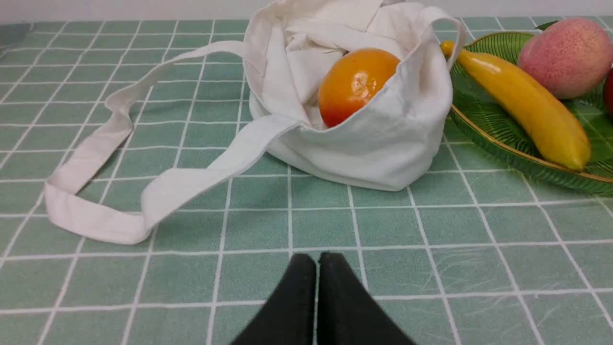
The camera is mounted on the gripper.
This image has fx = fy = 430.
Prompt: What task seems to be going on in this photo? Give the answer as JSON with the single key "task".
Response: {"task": "moving fruit between a bag and a plate or basket"}

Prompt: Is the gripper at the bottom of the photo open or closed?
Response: Closed or nearly closed

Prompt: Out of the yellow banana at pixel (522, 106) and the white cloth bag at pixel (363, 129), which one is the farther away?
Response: the yellow banana

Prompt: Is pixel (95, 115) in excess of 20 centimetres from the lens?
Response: yes

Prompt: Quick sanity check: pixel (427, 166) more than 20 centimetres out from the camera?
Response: yes

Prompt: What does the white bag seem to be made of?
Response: Cloth

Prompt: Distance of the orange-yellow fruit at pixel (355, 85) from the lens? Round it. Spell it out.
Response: thirty-three centimetres

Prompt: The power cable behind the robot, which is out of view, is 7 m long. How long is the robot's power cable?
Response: 7 m

